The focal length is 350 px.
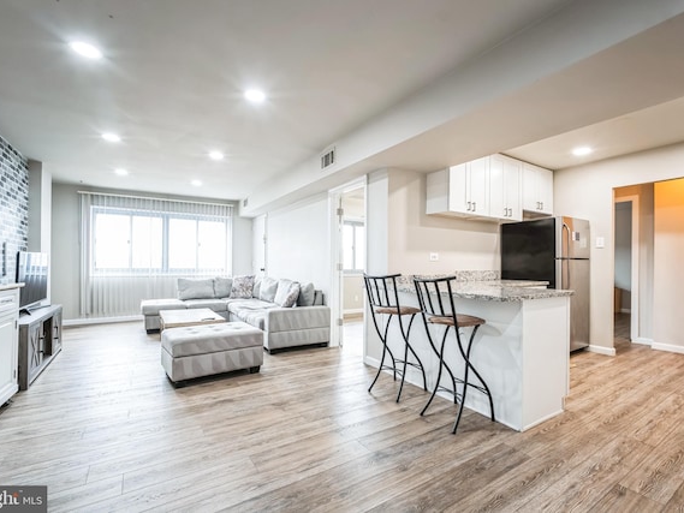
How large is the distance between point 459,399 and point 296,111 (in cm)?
281

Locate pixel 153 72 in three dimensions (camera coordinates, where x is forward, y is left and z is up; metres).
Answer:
(2.51, 1.34, 1.30)

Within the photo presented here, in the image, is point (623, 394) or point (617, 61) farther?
point (623, 394)

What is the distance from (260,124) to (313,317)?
8.09 ft

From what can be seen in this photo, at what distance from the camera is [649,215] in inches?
188

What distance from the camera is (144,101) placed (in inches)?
117

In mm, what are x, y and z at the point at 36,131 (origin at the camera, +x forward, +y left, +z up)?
(3694, 3170, 1299)

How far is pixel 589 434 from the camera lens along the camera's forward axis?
228cm

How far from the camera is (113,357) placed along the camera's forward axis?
4210mm

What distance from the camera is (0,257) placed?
3811 mm

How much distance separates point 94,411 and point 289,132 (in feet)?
9.66

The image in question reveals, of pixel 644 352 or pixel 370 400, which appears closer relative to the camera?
pixel 370 400

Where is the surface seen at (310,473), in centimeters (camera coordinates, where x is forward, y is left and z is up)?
(188, 17, -117)

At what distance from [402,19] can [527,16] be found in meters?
0.66

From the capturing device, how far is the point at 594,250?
4.56m

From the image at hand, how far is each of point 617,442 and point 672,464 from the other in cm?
27

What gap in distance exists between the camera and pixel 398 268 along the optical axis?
12.2ft

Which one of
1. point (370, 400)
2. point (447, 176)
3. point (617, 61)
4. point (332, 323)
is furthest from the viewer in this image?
point (332, 323)

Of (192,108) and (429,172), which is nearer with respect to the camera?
(192,108)

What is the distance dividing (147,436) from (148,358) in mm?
2105

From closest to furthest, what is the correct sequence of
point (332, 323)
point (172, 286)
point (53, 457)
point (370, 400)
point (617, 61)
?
1. point (617, 61)
2. point (53, 457)
3. point (370, 400)
4. point (332, 323)
5. point (172, 286)

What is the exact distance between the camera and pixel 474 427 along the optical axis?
7.87ft

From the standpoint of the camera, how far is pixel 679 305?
438cm
